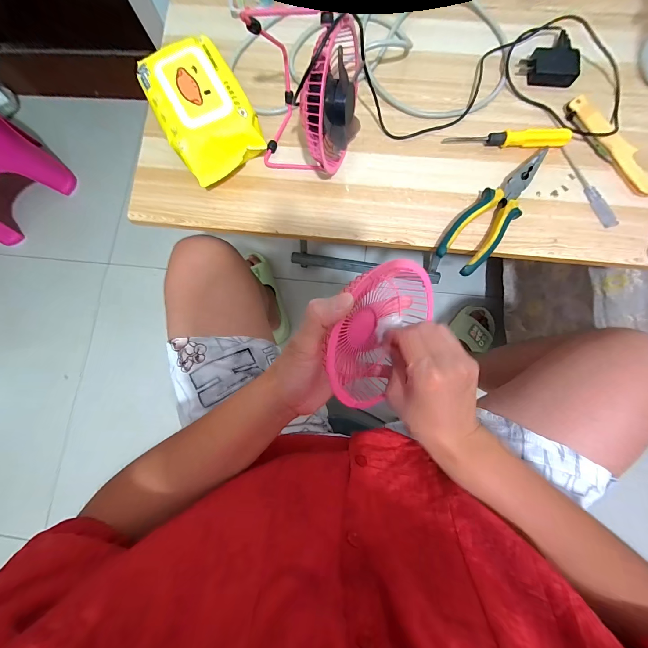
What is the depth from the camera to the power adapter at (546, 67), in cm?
38.4
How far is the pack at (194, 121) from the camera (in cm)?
36.6
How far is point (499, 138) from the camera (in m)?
0.36
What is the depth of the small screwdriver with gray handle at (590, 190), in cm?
36.6
